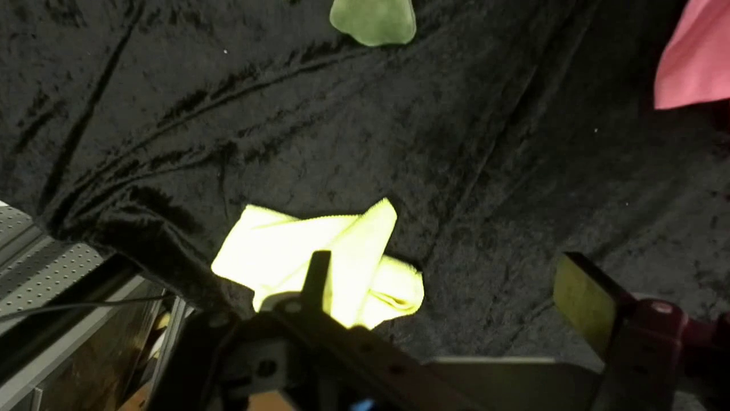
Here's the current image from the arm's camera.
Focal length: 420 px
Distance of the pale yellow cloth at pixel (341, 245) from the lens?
Estimated at 34.7 cm.
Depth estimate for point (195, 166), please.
Close to 37.9 cm.
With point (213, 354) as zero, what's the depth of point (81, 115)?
Just about 28.3 cm.
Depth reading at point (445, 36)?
The camera is 29.8 cm from point (445, 36).
